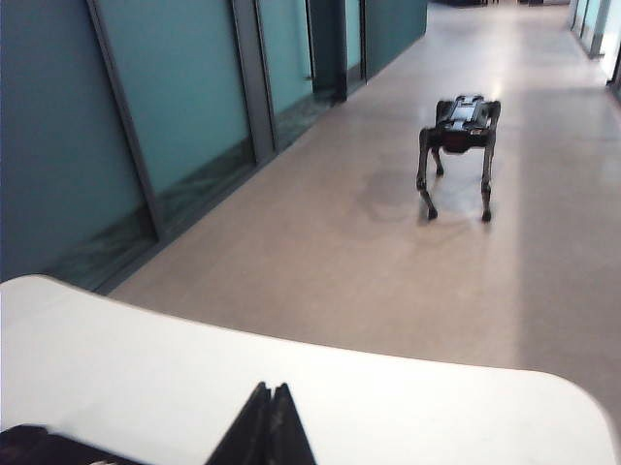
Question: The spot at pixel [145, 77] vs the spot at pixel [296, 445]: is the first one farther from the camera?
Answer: yes

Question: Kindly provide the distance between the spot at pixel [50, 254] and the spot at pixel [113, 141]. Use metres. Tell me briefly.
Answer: Estimated: 0.5 m.

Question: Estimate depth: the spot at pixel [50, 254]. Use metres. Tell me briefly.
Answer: I'd say 1.5 m.

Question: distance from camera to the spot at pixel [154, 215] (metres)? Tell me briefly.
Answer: It's roughly 1.9 m from the lens.

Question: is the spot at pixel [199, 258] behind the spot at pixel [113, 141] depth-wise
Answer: yes

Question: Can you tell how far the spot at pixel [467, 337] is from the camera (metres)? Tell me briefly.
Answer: 1.4 m, roughly.

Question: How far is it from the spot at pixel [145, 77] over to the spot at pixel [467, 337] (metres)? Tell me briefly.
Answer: Approximately 1.5 m.

